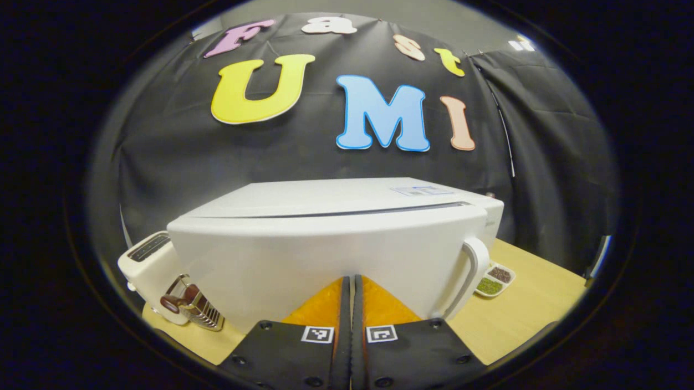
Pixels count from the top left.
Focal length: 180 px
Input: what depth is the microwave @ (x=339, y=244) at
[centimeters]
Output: 13
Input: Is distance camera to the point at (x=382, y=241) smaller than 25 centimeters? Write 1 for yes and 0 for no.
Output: 1
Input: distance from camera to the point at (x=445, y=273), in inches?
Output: 6
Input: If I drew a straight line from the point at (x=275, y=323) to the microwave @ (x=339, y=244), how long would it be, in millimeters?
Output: 82
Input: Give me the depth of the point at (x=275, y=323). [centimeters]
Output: 6
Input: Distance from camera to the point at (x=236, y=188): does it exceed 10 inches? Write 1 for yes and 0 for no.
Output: 1
